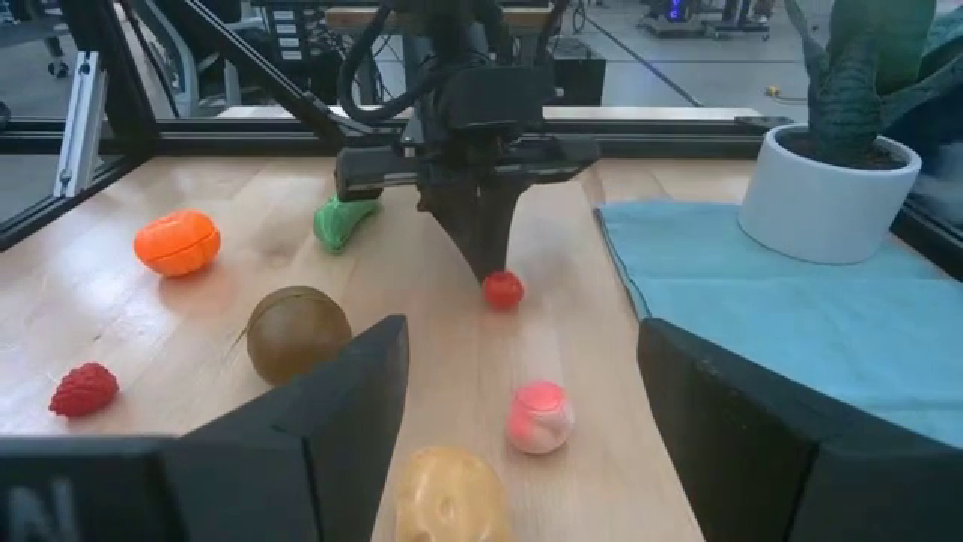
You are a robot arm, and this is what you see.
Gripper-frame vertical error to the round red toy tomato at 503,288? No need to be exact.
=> Shift 7 centimetres down.
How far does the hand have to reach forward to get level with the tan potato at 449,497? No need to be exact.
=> Approximately 4 centimetres.
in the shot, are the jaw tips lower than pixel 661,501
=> No.
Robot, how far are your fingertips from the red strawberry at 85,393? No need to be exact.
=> 25 centimetres.
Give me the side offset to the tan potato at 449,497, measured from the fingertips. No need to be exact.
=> Maybe 2 centimetres left.
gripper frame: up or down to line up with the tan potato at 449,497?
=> You'd move down.
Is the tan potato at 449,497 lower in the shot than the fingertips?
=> Yes.
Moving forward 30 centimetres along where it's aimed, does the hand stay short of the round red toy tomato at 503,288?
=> No.
